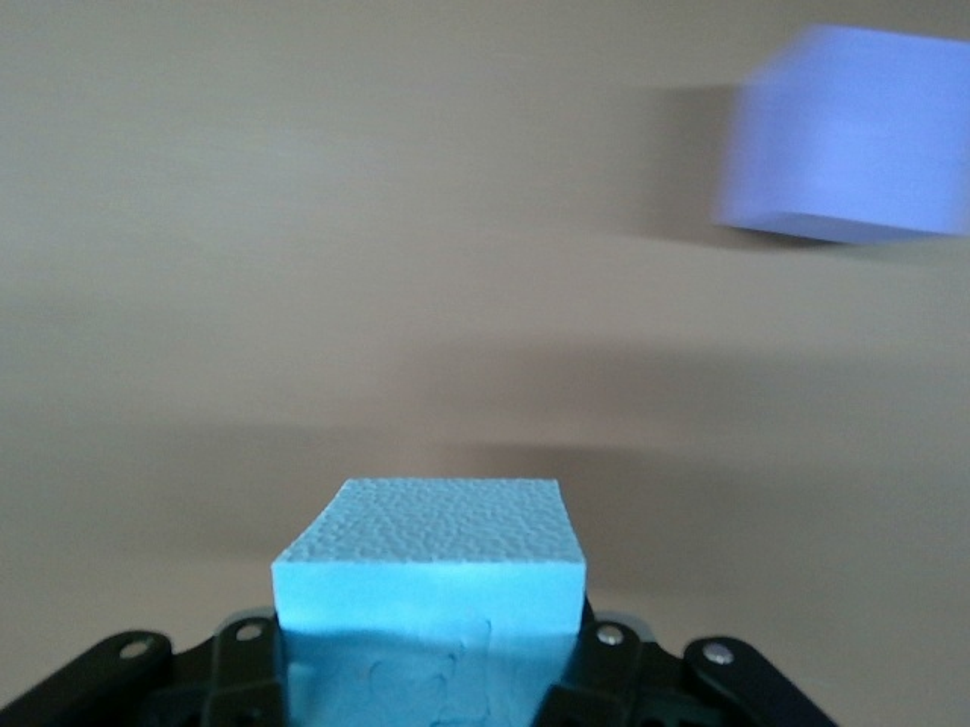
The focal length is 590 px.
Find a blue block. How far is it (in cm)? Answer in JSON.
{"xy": [429, 597], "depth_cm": 11.2}
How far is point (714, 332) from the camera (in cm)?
25.7
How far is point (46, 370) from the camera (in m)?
0.260
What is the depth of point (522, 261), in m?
0.252
